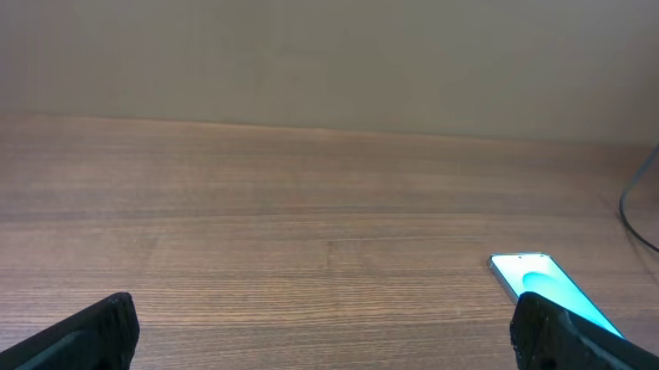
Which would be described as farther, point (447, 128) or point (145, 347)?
point (447, 128)

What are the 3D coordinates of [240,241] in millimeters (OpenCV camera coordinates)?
(-86, 55, 375)

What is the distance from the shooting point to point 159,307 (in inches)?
11.80

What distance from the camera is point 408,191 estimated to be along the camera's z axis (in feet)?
1.61

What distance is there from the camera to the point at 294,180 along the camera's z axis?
482 mm

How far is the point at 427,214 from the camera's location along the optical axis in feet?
1.49

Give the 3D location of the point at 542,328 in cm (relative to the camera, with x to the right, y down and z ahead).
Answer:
(4.6, 3.1, 8.4)

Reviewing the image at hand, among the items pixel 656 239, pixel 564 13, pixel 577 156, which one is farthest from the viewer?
pixel 577 156

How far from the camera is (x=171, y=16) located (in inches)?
20.23

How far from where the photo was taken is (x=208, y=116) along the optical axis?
0.60 metres

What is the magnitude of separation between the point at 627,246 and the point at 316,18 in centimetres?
48.3

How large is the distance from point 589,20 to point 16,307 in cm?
79.0

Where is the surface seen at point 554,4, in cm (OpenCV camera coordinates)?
(33.9, -27.3, 57.4)

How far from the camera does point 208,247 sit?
36.3 cm

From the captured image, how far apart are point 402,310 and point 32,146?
48.7 centimetres

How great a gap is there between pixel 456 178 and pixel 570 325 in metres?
0.48

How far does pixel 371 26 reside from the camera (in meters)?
0.56

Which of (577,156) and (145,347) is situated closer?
(145,347)

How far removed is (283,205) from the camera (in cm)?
43.4

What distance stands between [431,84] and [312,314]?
1.452 feet

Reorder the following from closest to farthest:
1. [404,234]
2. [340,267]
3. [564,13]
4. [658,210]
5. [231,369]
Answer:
[231,369]
[340,267]
[404,234]
[658,210]
[564,13]

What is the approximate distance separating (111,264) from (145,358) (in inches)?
4.11

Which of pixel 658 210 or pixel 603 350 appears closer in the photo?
pixel 603 350
